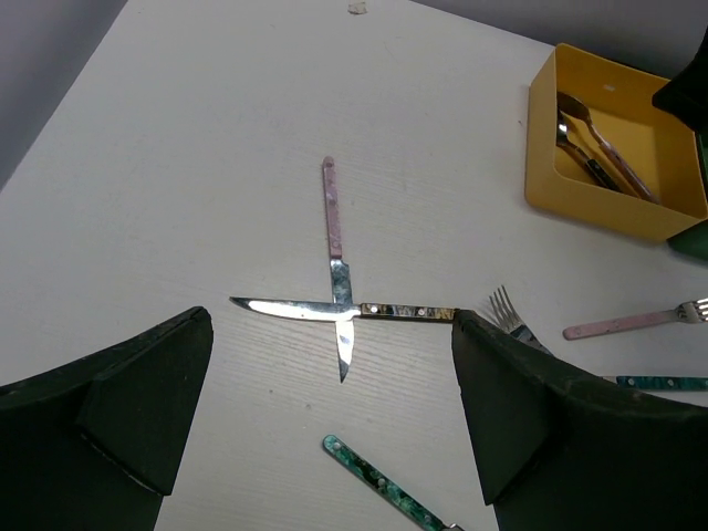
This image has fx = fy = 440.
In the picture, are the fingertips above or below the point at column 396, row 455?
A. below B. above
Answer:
B.
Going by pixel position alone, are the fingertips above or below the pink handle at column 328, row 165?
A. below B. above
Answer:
A.
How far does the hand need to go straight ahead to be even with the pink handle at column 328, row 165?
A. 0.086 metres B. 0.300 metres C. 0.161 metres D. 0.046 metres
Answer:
B.
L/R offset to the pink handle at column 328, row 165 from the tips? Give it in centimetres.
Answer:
1.6 centimetres left.
